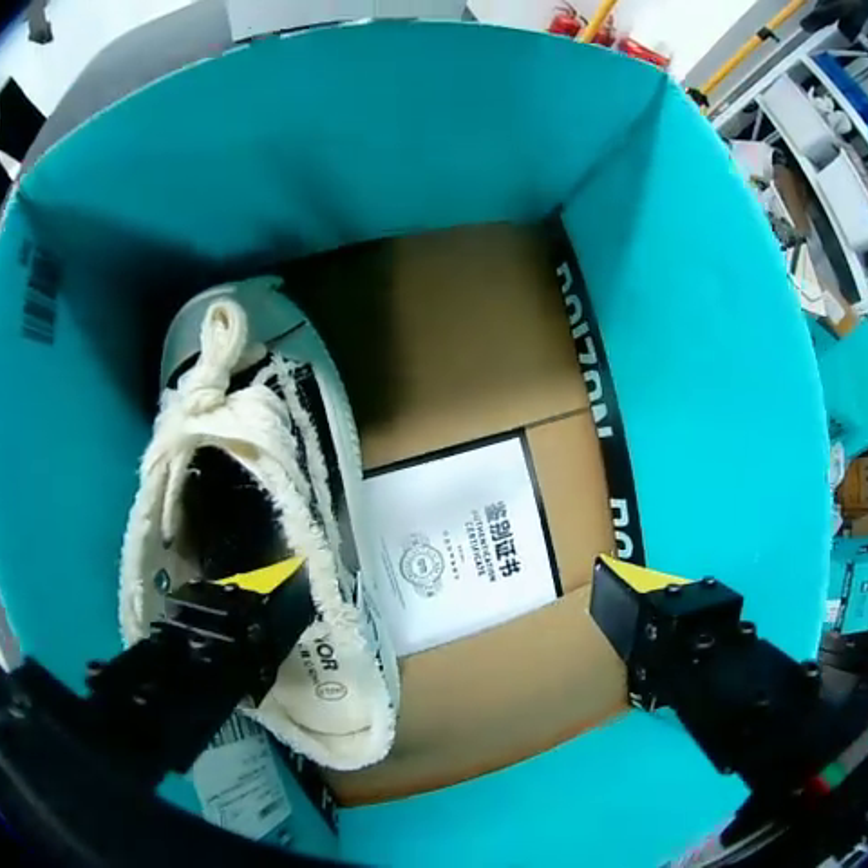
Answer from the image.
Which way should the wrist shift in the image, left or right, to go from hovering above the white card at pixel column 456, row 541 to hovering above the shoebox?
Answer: Right.
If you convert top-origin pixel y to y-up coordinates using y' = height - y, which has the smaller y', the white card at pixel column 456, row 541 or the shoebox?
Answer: The white card.
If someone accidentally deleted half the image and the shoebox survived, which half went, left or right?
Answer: Left.
